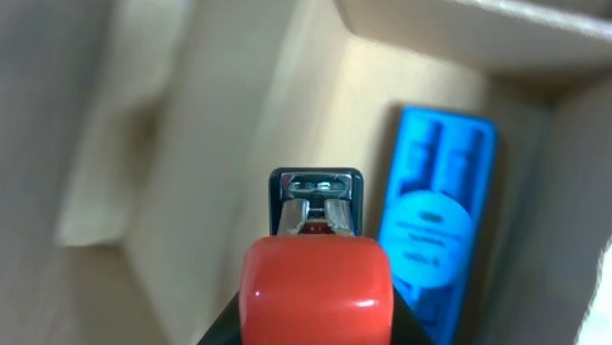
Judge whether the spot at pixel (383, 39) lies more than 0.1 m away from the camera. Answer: yep
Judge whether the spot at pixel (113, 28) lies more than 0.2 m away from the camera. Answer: yep
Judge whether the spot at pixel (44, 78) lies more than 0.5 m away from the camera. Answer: nope
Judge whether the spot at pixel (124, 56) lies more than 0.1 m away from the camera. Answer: yep
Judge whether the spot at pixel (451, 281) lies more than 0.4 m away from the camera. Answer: nope
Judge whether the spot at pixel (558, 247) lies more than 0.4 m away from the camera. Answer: nope
